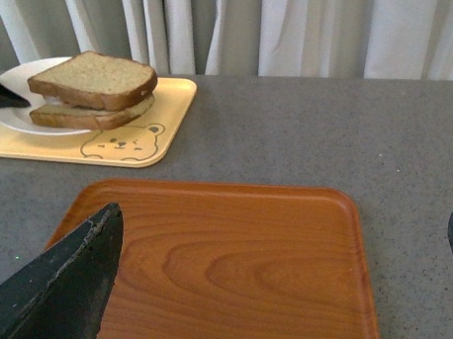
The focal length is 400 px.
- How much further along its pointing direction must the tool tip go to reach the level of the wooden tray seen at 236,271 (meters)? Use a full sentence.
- Along the gripper's pointing direction, the wooden tray seen at 236,271 lies ahead of the fingertips by 0.174 meters.
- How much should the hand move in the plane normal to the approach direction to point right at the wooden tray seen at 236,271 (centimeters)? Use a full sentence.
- The alignment correction needed for the wooden tray seen at 236,271 in the gripper's own frame is 2.4 centimeters left and 23.0 centimeters down.
